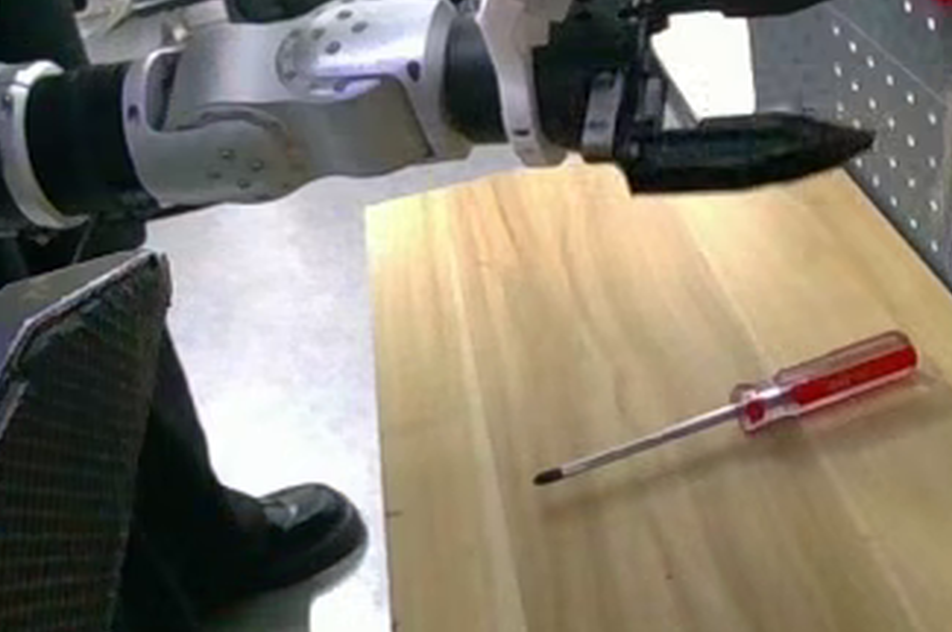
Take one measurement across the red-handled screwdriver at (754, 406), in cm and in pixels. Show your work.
Actual span ≈ 17.6 cm
Endpoints: (538, 483), (916, 349)
Span in the image = √((916 − 538)² + (483 − 349)²) = 401 px
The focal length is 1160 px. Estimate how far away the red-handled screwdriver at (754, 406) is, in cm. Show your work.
Depth = focal length × actual span / span in the image = 1160 × 17.6 / 401 = 50.9 cm
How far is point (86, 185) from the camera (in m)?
0.436
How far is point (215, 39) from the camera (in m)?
0.425
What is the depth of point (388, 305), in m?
0.665
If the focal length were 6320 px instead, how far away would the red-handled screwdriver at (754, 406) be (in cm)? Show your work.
Depth = focal length × actual span / span in the image = 6320 × 17.6 / 401 = 277.4 cm
